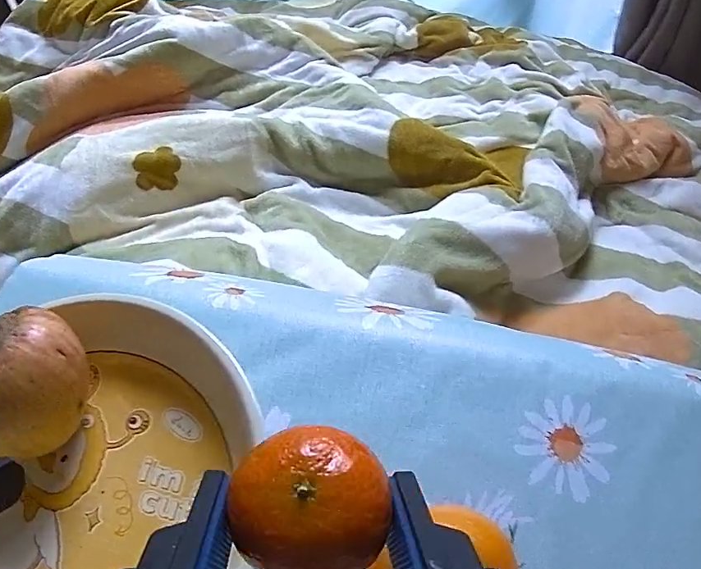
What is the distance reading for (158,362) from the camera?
0.240m

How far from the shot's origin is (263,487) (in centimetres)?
9.3

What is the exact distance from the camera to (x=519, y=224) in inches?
18.65

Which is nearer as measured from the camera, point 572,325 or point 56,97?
point 572,325

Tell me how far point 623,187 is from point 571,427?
569 mm

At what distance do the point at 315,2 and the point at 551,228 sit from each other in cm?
81.6

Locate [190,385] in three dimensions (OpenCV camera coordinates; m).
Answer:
(-0.078, 0.048, 0.232)

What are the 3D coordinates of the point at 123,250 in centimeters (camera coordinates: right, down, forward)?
(-26.6, -4.7, 55.6)

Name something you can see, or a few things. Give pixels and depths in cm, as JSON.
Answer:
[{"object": "blue daisy tablecloth", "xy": [590, 423], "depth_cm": 23.1}, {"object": "striped quilt", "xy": [304, 146], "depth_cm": 63.0}, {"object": "orange mandarin", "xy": [310, 503], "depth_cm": 9.0}, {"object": "bowl", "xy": [239, 392], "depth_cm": 20.2}]

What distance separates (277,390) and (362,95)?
1.776ft

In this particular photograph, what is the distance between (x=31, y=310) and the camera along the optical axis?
199 mm

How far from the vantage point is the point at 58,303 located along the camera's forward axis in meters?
0.233

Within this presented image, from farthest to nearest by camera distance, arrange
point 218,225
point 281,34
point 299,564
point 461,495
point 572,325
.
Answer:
point 281,34, point 218,225, point 572,325, point 461,495, point 299,564

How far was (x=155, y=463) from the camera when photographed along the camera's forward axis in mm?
209

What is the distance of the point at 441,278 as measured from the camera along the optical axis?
17.04 inches

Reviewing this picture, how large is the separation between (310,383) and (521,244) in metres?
0.304

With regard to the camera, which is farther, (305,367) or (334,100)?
(334,100)

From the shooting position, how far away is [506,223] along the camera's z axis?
0.473 meters
